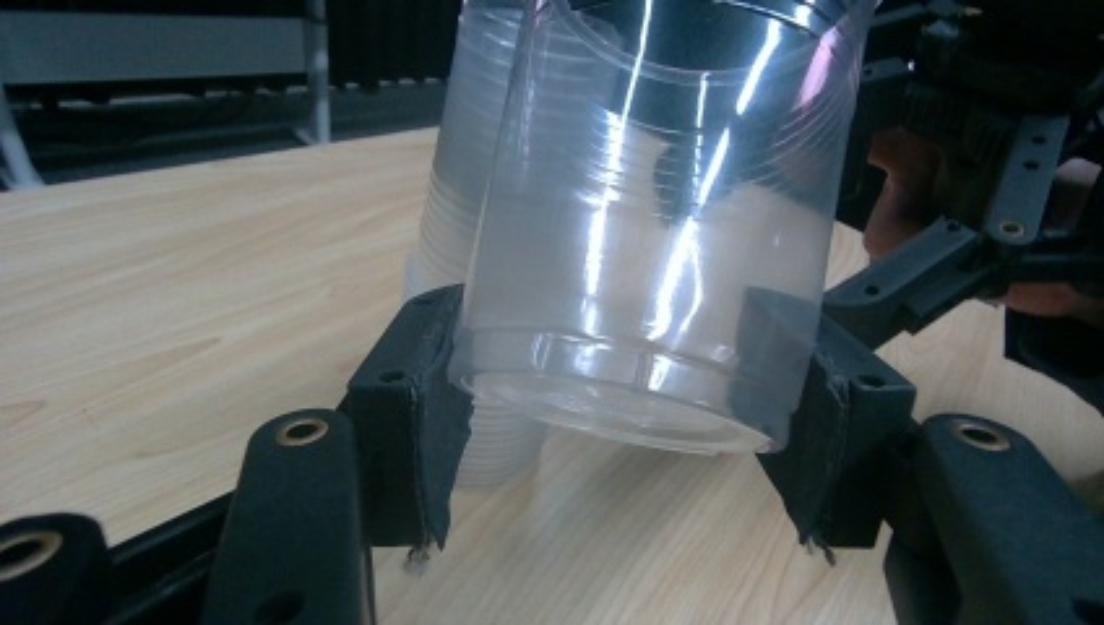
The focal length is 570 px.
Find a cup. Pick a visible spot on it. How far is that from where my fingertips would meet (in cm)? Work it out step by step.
Where the fingertips would meet: at (600, 350), depth ~ 11.4 cm
Cup: at (641, 313), depth ~ 7.3 cm
Ahead = object depth - fingertip depth = 7.3 - 11.4 = -4.1 cm
Right of the fingertips ~ 0.2 cm
Down from the fingertips ~ -0.7 cm
Distance = sqrt(ahead**2 + right**2 + down**2) = sqrt((-4.1)**2 + 0.2**2 + (-0.7)**2) = 4.2 cm
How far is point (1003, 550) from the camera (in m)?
0.051
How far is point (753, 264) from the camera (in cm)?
7.7
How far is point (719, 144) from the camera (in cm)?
7.5
